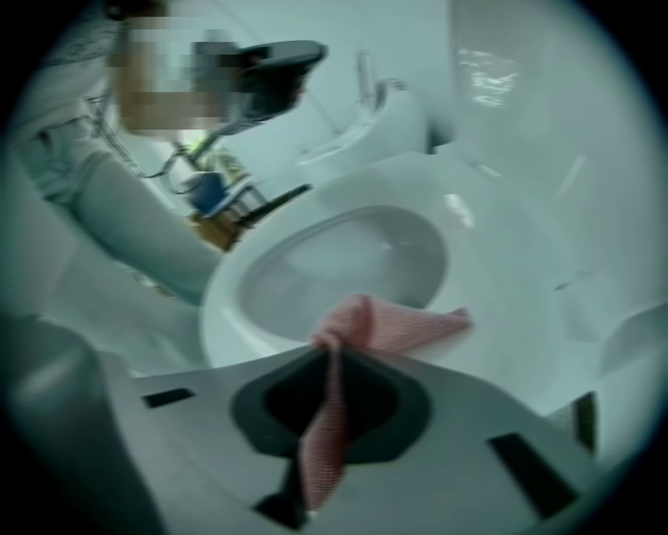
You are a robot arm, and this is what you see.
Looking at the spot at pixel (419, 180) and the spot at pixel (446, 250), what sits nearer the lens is the spot at pixel (446, 250).
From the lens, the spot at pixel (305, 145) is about 1193 millimeters away.
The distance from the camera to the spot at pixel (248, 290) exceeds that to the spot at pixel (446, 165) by 118 millimeters.
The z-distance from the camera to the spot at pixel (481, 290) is 109 millimeters.
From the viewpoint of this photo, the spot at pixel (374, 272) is 360 millimeters away.
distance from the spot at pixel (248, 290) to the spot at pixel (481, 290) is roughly 354 millimeters
